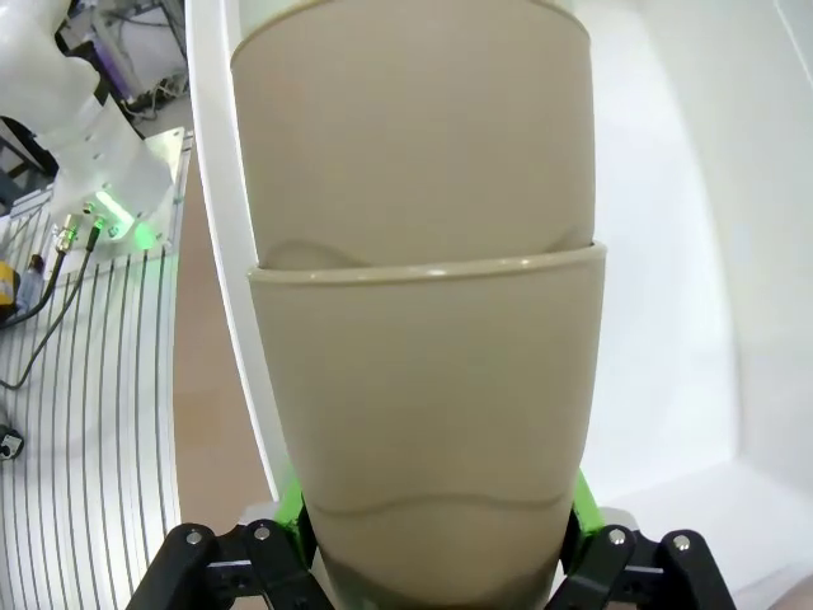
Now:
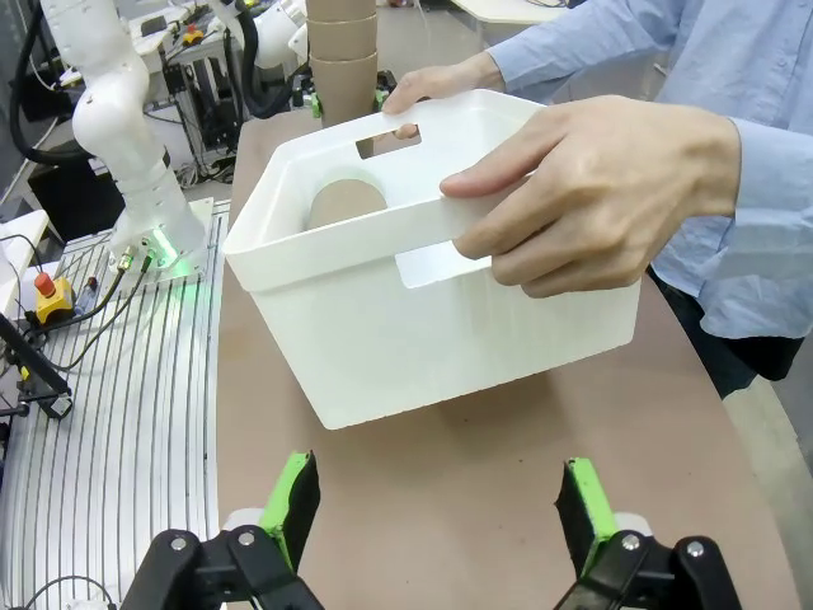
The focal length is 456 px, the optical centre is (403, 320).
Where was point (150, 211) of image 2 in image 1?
[88, 167]
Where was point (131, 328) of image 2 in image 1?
[82, 328]
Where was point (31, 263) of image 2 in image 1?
out of view
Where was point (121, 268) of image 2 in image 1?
[60, 250]
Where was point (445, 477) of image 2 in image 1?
out of view
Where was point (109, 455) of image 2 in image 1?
[74, 509]
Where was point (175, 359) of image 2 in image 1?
[138, 375]
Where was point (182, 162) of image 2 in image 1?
[173, 67]
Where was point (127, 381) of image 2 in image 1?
[83, 407]
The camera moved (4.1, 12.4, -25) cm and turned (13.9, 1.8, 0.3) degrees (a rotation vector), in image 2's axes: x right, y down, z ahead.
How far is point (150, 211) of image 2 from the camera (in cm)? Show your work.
Match in image 1: (88, 167)
Lens distortion: too large to triangulate
Depth ≈ 75.2 cm
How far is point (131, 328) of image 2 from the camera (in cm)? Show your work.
Match in image 1: (82, 328)
Lens distortion: too large to triangulate
Depth ≈ 75.2 cm
